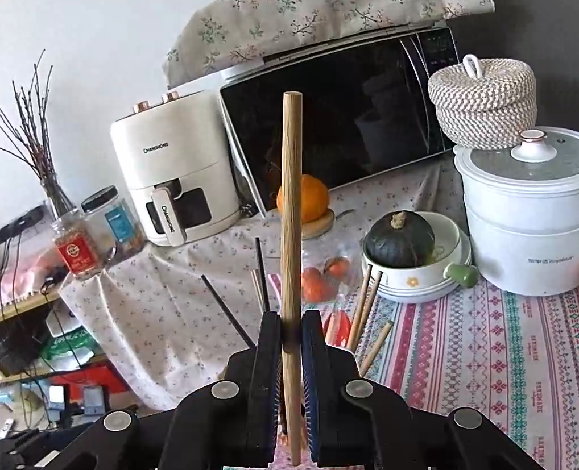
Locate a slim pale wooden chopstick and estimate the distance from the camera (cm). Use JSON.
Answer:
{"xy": [291, 231], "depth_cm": 11.9}

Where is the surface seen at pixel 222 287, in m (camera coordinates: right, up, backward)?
(-0.144, -0.114, -0.737)

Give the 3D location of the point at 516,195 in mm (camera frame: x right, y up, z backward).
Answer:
(252, 44, -329)

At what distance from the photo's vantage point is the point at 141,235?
742 millimetres

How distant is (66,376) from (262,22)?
1.043 meters

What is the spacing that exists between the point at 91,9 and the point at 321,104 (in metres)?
0.699

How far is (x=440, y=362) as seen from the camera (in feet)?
1.239

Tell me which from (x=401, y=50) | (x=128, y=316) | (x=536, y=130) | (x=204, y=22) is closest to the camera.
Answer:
(x=536, y=130)

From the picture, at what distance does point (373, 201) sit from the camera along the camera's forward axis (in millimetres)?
687

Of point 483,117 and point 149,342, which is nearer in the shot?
point 483,117

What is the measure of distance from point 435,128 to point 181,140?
1.578ft

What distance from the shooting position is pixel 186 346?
0.744 m

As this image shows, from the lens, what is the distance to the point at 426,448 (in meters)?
0.062

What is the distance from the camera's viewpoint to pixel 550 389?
0.277m

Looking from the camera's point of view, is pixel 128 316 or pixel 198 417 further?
pixel 128 316

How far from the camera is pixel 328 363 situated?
89mm

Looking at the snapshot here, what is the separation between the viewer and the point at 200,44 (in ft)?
1.523

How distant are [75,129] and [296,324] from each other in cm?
95.7
